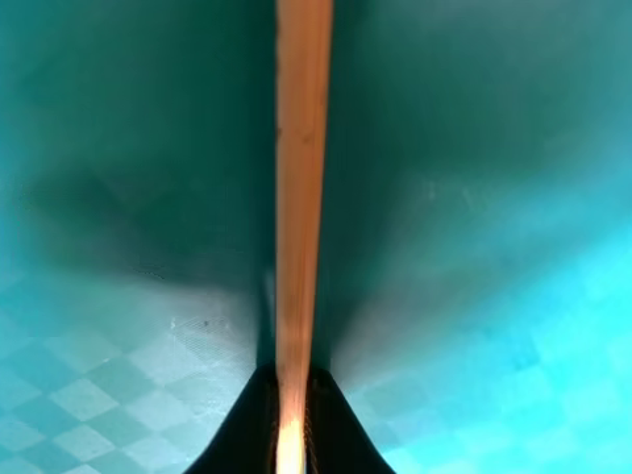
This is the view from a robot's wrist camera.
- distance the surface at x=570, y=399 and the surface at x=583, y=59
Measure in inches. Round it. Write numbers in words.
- three inches
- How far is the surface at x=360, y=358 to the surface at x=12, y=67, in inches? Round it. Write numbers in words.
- three inches
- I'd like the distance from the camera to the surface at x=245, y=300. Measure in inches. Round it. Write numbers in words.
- three inches
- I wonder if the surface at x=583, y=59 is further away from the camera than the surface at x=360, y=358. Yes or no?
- no
